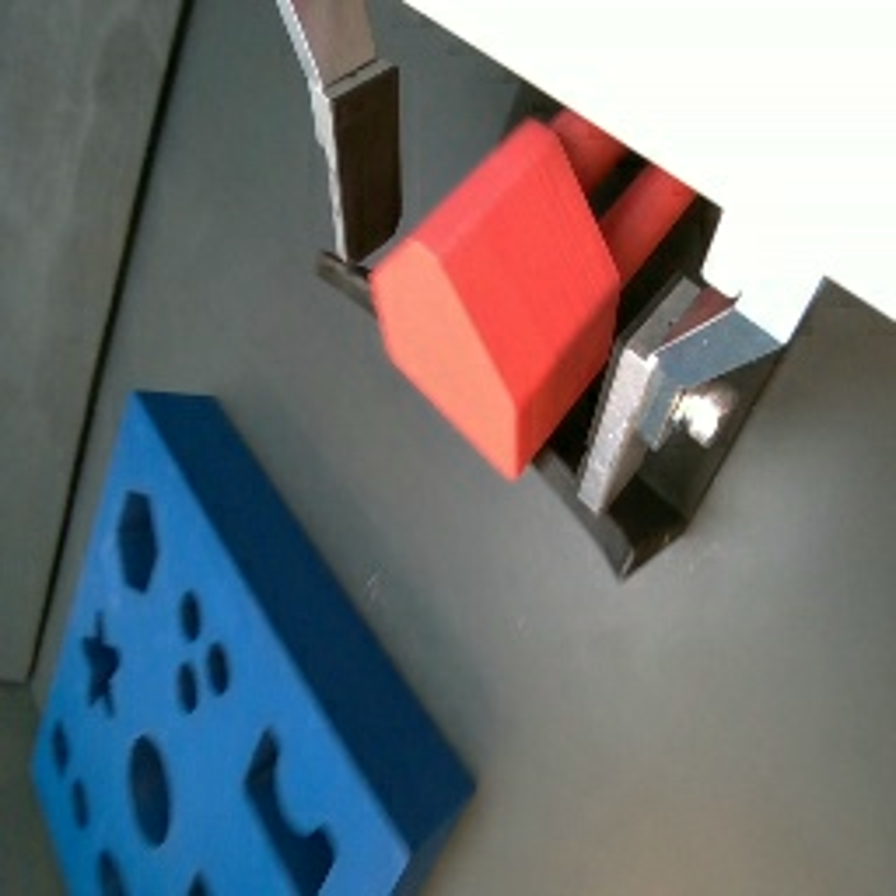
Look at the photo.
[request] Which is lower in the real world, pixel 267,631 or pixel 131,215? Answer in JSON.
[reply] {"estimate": "pixel 131,215"}
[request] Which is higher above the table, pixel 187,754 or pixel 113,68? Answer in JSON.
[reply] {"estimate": "pixel 187,754"}
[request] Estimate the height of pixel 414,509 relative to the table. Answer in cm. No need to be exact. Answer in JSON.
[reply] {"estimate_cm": 0}
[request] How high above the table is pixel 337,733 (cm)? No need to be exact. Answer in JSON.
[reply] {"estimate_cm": 5}
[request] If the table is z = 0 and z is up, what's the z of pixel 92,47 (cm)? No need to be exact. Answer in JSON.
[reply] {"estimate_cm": 4}
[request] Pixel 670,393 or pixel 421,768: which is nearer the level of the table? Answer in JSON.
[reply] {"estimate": "pixel 421,768"}
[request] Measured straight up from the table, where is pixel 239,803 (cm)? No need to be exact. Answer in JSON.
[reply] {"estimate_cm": 5}
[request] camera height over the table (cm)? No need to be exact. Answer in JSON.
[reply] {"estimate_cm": 20}
